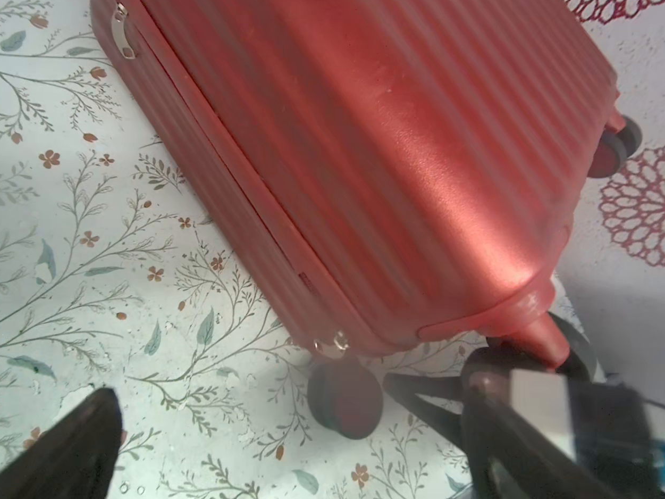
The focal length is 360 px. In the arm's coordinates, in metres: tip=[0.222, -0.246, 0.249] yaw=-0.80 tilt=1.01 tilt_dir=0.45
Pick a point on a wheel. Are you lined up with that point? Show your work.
Wheel: pixel (351, 413)
Spot straight below the gripper: (169, 398)
Gap right in the picture ≈ 0.164 m
Gap up in the picture ≈ -0.013 m
Picture right, in the arm's axes = (cos(yaw), sin(yaw)) = (cos(-0.80), sin(-0.80)) = (0.697, -0.717)
Picture up, in the arm's axes = (-sin(yaw), cos(yaw)) = (0.717, 0.697)
Move = gap right · picture right + gap up · picture up = 0.164 · (0.697, -0.717) + (-0.013) · (0.717, 0.697) = (0.105, -0.127) m
Target = tip + move = (0.222, -0.246) + (0.105, -0.127) = (0.327, -0.373) m
Distance to move = √(0.105² + (-0.127)²) = 0.165 m
Lined up (within 0.02 m)? 0.165 ≥ 0.02, so no
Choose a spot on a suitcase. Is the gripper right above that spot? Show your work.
Suitcase: pixel (369, 81)
Spot straight below the gripper: (169, 398)
Gap right in the picture ≈ 0.038 m
Gap up in the picture ≈ 0.127 m
Picture right, in the arm's axes = (cos(yaw), sin(yaw)) = (cos(-0.80), sin(-0.80)) = (0.697, -0.717)
Picture up, in the arm's axes = (-sin(yaw), cos(yaw)) = (0.717, 0.697)
Move = gap right · picture right + gap up · picture up = 0.038 · (0.697, -0.717) + 0.127 · (0.717, 0.697) = (0.118, 0.061) m
Target = tip + move = (0.222, -0.246) + (0.118, 0.061) = (0.340, -0.185) m
Distance to move = √(0.118² + 0.061²) = 0.133 m
Lined up (within 0.02 m)? 0.133 ≥ 0.02, so no
